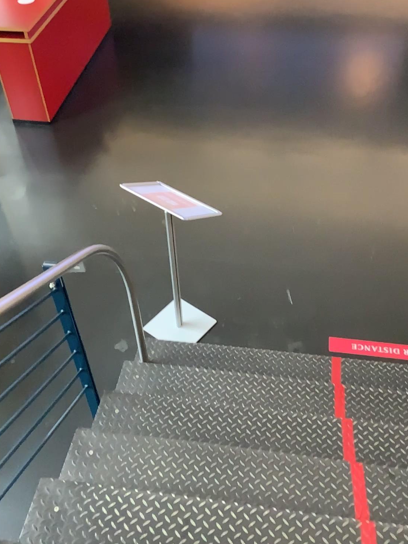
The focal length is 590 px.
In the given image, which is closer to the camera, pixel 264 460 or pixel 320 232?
pixel 264 460

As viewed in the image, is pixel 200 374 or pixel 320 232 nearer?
pixel 200 374

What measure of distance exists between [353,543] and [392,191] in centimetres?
313

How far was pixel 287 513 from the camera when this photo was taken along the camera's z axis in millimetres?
2057

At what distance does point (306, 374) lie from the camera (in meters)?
3.12

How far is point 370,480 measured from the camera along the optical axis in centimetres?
225

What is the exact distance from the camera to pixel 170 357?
10.8 ft

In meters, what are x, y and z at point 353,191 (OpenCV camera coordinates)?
(1.15, -0.62, 4.50)

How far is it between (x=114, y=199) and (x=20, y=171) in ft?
3.01

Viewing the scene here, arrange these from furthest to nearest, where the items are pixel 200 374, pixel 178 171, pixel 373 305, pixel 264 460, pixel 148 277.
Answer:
1. pixel 178 171
2. pixel 148 277
3. pixel 373 305
4. pixel 200 374
5. pixel 264 460

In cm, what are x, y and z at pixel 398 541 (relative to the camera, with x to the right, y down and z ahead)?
(63, 87, 194)

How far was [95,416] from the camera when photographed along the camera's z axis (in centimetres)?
272

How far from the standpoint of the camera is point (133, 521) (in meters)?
2.02

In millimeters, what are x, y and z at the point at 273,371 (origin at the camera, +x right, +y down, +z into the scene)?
(367, 528, 3145)

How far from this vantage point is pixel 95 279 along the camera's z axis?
384 centimetres

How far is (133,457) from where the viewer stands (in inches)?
93.5

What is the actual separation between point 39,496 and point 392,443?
1414 millimetres

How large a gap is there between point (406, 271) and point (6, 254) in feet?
9.02

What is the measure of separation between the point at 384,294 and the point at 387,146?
168 cm

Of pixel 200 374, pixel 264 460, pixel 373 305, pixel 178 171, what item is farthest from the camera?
pixel 178 171

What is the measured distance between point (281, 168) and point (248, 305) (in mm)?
1447

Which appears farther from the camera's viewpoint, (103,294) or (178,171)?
(178,171)

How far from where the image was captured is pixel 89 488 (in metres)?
2.19
